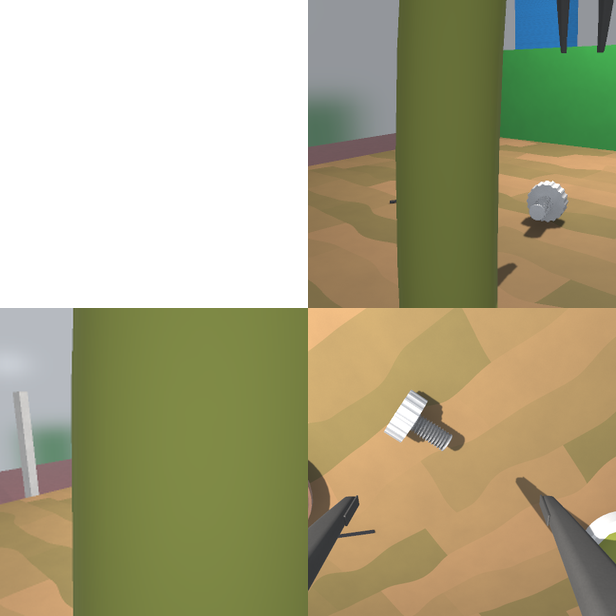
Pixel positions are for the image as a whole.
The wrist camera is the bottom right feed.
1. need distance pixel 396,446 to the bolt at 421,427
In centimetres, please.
Roughly 5.5 cm.
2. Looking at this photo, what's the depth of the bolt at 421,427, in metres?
I'd say 0.327 m.
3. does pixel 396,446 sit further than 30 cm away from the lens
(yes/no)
Yes.
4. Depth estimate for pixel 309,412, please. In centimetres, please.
I'd say 35.6 cm.
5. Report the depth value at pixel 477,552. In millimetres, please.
Roughly 425 mm.
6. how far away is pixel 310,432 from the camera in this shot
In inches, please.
The camera is 14.4 in from pixel 310,432.
